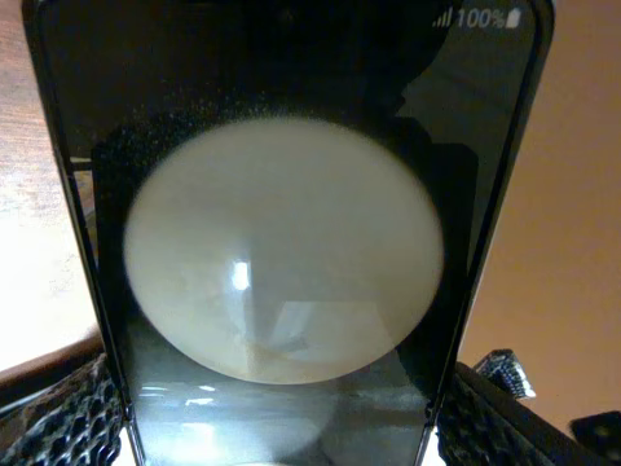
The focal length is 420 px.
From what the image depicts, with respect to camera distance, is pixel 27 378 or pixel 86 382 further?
pixel 27 378

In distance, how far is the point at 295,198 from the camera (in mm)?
72

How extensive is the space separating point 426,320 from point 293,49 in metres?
0.056

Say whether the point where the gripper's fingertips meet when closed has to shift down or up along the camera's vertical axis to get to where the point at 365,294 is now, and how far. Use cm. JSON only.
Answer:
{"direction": "up", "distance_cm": 2.2}

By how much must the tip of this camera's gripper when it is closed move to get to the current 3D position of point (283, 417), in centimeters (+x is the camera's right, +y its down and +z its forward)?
(0.0, 0.9, 0.2)

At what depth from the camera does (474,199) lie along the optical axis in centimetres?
7.4

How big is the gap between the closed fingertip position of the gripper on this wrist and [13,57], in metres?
0.224

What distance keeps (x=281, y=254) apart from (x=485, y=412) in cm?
4.7

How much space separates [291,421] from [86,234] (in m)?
0.062

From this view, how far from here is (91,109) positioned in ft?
0.210

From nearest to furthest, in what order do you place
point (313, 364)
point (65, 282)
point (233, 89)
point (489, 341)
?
point (233, 89) → point (313, 364) → point (65, 282) → point (489, 341)

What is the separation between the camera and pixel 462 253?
79mm

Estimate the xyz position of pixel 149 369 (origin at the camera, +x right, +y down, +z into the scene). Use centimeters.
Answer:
(-3.5, 2.9, 8.8)

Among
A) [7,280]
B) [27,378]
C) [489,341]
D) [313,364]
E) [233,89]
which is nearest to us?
[233,89]

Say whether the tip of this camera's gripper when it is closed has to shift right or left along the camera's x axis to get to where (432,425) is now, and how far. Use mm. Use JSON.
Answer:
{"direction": "right", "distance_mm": 34}

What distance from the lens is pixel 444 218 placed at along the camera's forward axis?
0.247 feet

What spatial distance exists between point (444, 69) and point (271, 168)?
0.102ft

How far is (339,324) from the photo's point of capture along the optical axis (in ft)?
0.277

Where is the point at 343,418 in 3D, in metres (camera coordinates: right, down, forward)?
(0.008, 0.043, 0.098)

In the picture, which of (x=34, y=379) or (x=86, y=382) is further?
(x=34, y=379)

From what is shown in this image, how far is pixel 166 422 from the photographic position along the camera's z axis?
97mm

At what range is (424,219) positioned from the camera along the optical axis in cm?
7.5

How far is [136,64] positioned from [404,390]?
82mm

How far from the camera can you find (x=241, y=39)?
6.1cm

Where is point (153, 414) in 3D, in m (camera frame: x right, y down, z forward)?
(-0.036, 0.042, 0.095)

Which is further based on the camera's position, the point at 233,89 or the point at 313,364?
the point at 313,364
